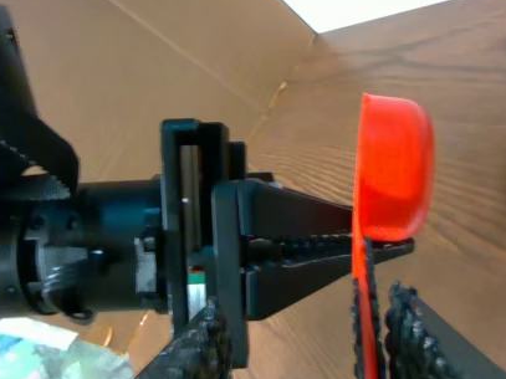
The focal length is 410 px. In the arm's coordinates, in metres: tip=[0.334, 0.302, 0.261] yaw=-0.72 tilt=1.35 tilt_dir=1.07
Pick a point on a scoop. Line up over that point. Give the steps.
Scoop: at (395, 134)
Where the gripper would land: below the picture
Offset right in the picture ≈ 0.028 m
Offset up in the picture ≈ 0.085 m
Picture right, in the arm's axes = (cos(yaw), sin(yaw)) = (cos(-0.72), sin(-0.72)) = (0.752, -0.659)
Picture up, in the arm's axes = (-sin(yaw), cos(yaw)) = (0.659, 0.752)
Move = offset right · picture right + offset up · picture up = 0.028 · (0.752, -0.659) + 0.085 · (0.659, 0.752) = (0.077, 0.045) m
Target = tip + move = (0.334, 0.302) + (0.077, 0.045) = (0.411, 0.347) m
Length of the move = √(0.077² + 0.045²) = 0.089 m
Lined up before moving (within 0.02 m)? 0.089 ≥ 0.02, so no
